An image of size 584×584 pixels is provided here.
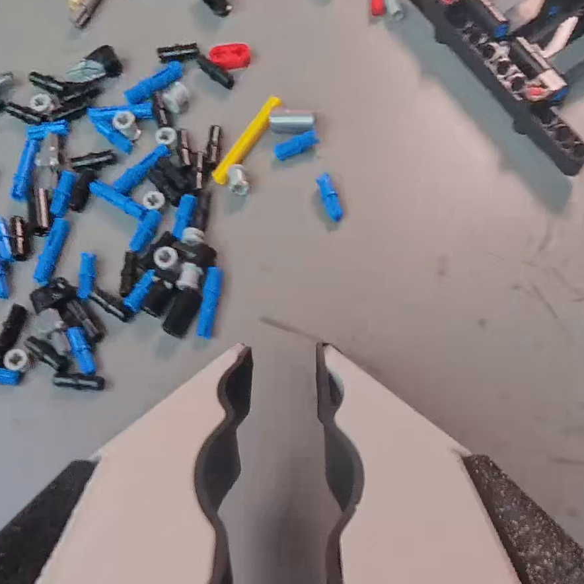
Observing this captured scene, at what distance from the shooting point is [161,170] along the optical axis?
20.6 centimetres

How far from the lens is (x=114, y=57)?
22.7cm

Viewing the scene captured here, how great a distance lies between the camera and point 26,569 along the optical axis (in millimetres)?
68

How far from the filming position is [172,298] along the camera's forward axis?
18.4 centimetres

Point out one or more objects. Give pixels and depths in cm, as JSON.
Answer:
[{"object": "grey table", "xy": [452, 255], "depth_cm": 18.6}]

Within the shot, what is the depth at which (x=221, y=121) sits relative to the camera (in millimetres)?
219

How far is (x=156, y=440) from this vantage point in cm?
9.7

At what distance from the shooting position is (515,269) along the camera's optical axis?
0.181 m

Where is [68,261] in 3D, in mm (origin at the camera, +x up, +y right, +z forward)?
(7, -79, 198)

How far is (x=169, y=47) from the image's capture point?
229 millimetres

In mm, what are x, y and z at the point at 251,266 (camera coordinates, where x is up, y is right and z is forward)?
(6, -14, 191)
